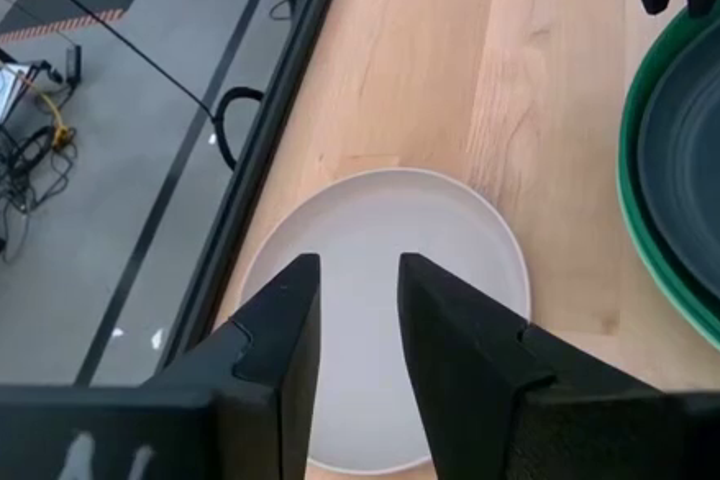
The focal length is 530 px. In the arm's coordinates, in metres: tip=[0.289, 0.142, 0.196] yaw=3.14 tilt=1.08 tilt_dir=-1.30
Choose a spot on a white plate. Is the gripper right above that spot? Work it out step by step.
White plate: pixel (391, 212)
Spot straight below the gripper: (535, 465)
Error right in the picture ≈ -0.054 m
Error up in the picture ≈ 0.160 m
Picture right, in the arm's axes = (cos(yaw), sin(yaw)) = (cos(3.14), sin(3.14)) = (-1.000, 0.002)
Picture up, in the arm's axes = (-sin(yaw), cos(yaw)) = (-0.002, -1.000)
Move = error right × picture right + error up × picture up = -0.054 × (-1.000, 0.002) + 0.160 × (-0.002, -1.000) = (0.054, -0.160) m
Target = tip + move = (0.289, 0.142) + (0.054, -0.160) = (0.343, -0.018) m
Length of the move = √(0.054² + (-0.160)²) = 0.169 m
Lined up (within 0.02 m)? 0.169 ≥ 0.02, so no
